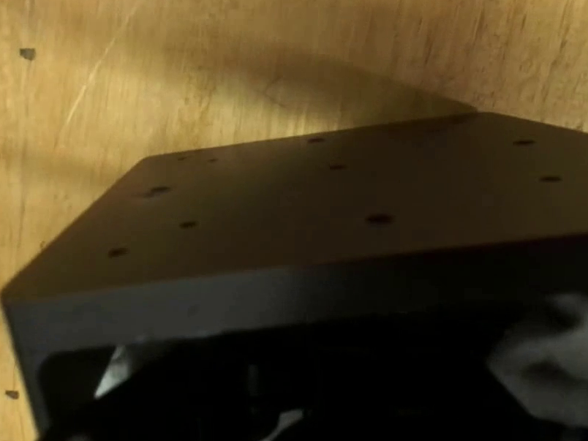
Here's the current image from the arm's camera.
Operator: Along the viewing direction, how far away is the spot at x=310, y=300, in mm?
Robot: It's about 82 millimeters away.
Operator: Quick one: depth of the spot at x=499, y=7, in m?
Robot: Approximately 0.206 meters.
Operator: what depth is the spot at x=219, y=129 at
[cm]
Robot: Maybe 21.0 centimeters.
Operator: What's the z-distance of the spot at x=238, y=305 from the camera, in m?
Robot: Depth: 0.082 meters.
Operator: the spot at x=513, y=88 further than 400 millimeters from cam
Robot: No
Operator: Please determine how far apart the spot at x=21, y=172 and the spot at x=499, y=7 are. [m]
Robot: Roughly 0.195 meters.
